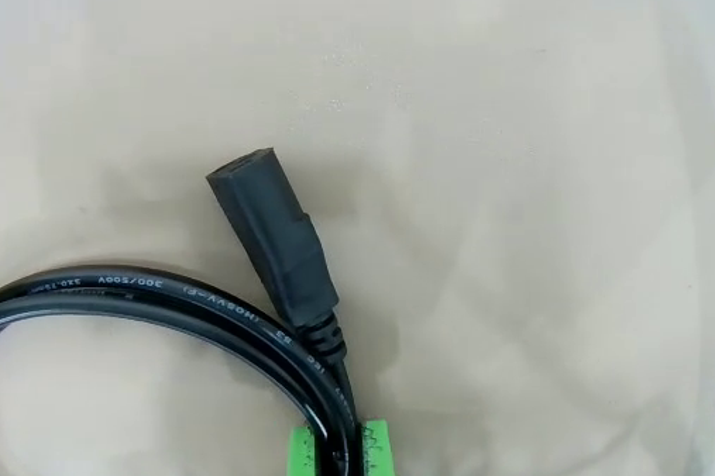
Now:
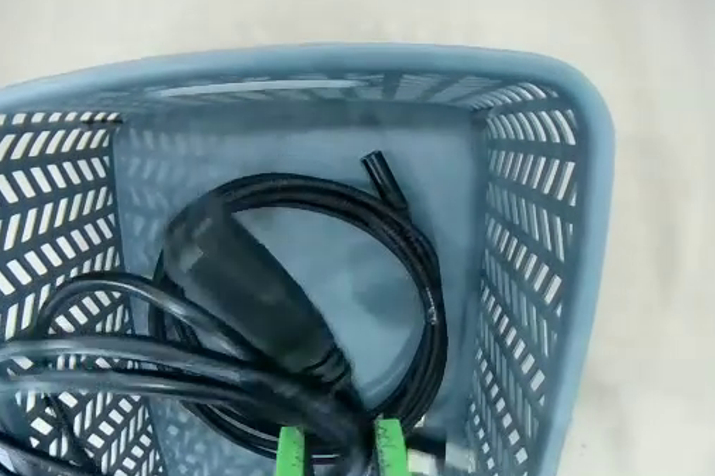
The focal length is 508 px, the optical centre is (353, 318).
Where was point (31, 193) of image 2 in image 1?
out of view
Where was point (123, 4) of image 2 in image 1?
out of view
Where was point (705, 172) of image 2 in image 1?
out of view
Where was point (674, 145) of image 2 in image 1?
out of view
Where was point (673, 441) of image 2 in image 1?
out of view
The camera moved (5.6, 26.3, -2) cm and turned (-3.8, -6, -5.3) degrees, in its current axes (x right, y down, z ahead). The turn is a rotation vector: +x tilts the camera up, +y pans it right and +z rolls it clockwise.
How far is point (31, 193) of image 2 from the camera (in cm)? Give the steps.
Same point in image 1: out of view, so can't triangulate
Estimated depth ≈ 18.7 cm
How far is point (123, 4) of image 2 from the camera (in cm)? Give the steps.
Same point in image 1: out of view, so can't triangulate
Estimated depth ≈ 21.8 cm
